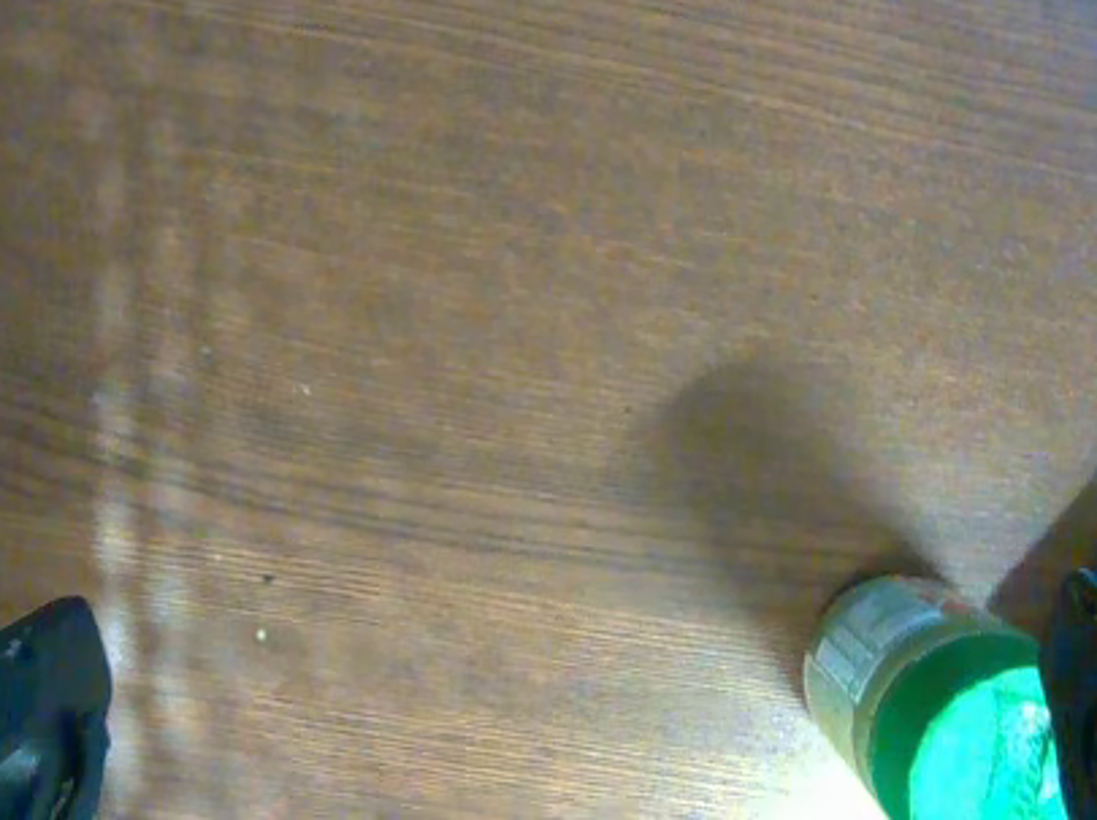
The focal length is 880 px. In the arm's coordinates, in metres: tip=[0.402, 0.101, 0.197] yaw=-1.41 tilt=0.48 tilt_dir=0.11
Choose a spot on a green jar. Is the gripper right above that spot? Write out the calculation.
Green jar: at (922, 672)
Going straight down, the gripper lands at: (533, 445)
Offset right in the image ≈ 0.106 m
Offset up in the image ≈ -0.054 m
Image right, in the arm's axes = (cos(yaw), sin(yaw)) = (cos(-1.41), sin(-1.41)) = (0.160, -0.987)
Image up, in the arm's axes = (-sin(yaw), cos(yaw)) = (0.987, 0.160)
Move = offset right · image right + offset up · image up = 0.106 · (0.160, -0.987) + (-0.054) · (0.987, 0.160) = (-0.036, -0.113) m
Target = tip + move = (0.402, 0.101) + (-0.036, -0.113) = (0.366, -0.012) m
Length of the move = √((-0.036)² + (-0.113)²) = 0.119 m
Lined up (within 0.02 m)? 0.119 ≥ 0.02, so no
